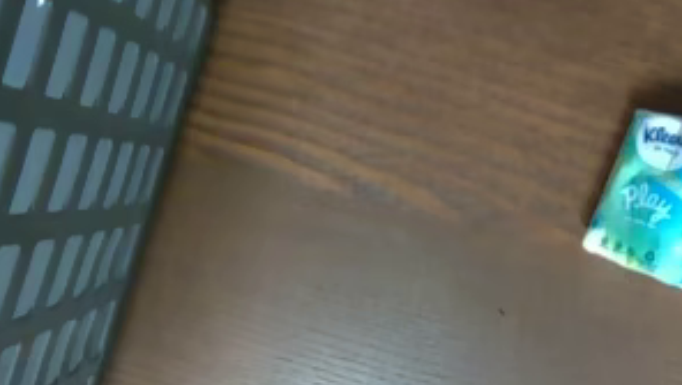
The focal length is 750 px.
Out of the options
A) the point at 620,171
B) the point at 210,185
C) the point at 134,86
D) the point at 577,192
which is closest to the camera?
the point at 134,86

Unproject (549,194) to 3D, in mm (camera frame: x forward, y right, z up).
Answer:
(371, 106, -1)

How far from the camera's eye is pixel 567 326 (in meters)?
0.368

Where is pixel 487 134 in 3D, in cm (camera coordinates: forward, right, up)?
(37.6, 7.5, 2.9)

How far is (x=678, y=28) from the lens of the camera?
0.362 metres

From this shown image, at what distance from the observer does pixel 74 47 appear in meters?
0.254

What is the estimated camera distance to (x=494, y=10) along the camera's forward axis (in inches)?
14.85

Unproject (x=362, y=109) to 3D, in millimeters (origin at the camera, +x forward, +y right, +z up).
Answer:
(387, 12, 43)

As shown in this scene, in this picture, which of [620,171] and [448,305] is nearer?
[620,171]

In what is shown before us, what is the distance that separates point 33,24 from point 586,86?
0.256m

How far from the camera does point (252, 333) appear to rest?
39.3cm

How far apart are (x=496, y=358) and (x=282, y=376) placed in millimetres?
109

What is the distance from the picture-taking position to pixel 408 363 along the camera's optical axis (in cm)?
38.0

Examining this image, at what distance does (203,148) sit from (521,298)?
0.180 meters

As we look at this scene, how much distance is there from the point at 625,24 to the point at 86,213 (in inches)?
10.53

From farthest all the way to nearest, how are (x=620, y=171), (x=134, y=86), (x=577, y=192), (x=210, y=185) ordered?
(x=210, y=185)
(x=577, y=192)
(x=620, y=171)
(x=134, y=86)

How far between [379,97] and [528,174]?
0.282 feet

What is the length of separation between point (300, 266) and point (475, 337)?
0.096 metres

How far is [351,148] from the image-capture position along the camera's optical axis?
38.7 centimetres

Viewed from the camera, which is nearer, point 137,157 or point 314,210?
point 137,157

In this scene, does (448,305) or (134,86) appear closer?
(134,86)

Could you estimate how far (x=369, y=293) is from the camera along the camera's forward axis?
15.12 inches

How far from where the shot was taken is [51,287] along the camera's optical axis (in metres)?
0.294
